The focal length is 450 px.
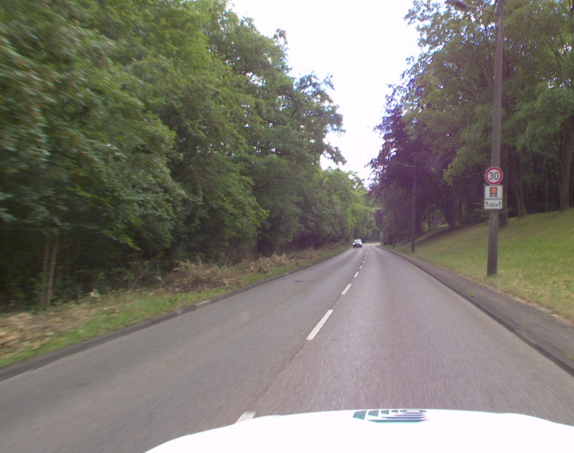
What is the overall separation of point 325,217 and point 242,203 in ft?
107

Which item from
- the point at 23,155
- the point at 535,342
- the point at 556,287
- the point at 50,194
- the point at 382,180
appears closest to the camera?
the point at 535,342

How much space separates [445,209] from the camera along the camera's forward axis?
191ft

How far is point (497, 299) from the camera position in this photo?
9.62 metres

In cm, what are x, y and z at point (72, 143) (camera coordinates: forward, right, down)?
(962, -386, -152)

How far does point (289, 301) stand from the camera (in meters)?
12.0

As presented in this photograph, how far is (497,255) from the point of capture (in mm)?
19512

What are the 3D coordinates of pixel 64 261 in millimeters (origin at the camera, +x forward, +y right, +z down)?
(12884, -5387, 897)

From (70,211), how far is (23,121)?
5199 millimetres

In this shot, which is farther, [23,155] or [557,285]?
[557,285]

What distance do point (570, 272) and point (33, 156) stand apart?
12.0 meters

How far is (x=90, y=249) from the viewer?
15216 mm

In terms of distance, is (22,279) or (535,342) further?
(22,279)

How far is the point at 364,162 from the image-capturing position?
2300 inches

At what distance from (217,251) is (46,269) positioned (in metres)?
9.75

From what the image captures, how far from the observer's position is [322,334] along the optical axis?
737 cm

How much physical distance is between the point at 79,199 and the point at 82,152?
6.32ft

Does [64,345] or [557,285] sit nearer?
[64,345]

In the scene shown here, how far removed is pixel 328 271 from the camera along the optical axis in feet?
77.6

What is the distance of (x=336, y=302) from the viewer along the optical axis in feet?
37.0

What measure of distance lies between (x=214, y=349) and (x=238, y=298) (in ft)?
20.7

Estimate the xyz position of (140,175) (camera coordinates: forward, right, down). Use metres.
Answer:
(12.42, -3.47, -1.23)

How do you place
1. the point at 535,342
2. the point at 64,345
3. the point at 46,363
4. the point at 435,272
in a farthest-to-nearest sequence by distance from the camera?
the point at 435,272 > the point at 64,345 > the point at 46,363 > the point at 535,342
